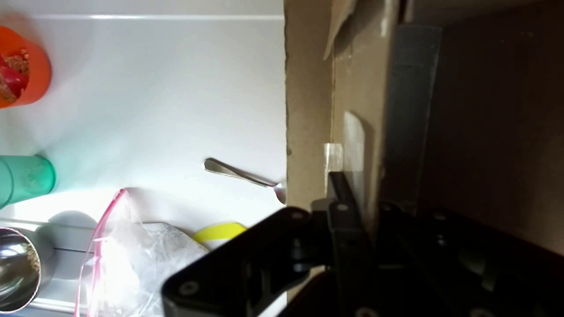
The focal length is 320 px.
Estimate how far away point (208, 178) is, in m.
0.479
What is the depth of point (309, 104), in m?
0.194
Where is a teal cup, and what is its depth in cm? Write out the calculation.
Position in the image: (28, 178)
Endpoints: (27, 155), (28, 199)
Apparent size = sqrt((28 - 27)^2 + (199 - 155)^2) = 44 px
True size: about 6.5 cm
Depth = focal length * true size / apparent size = 320 * 6.5 / 44 = 47.3 cm
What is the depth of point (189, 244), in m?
0.476
